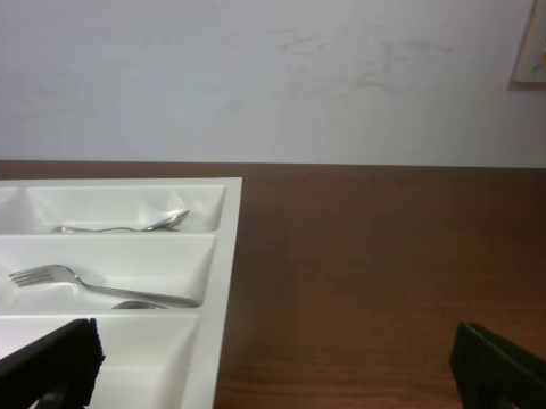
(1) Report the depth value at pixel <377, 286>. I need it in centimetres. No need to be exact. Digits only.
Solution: 36
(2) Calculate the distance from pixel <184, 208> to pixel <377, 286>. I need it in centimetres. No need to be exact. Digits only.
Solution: 24
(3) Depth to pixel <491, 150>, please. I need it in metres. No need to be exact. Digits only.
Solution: 0.63
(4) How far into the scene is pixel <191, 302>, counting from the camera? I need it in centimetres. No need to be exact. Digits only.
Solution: 33
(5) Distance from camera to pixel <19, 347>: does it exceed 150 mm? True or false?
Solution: true
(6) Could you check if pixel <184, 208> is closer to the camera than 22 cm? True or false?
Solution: false
